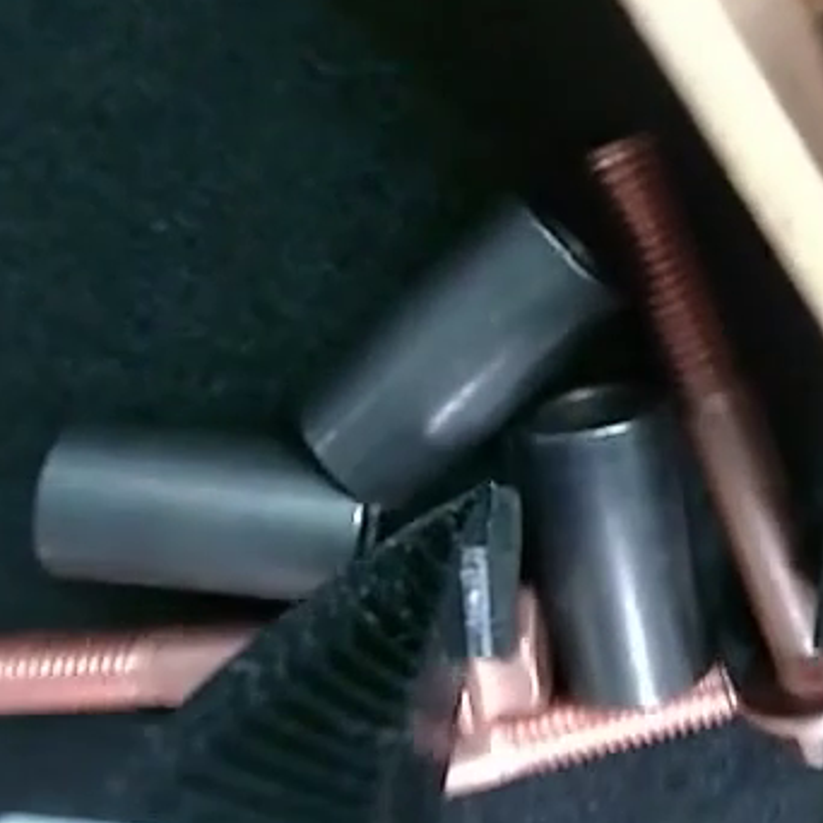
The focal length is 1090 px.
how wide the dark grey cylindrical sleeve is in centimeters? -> 2.0 cm
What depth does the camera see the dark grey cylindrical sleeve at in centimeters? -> 12.8 cm
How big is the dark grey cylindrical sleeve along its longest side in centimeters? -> 3.9 cm
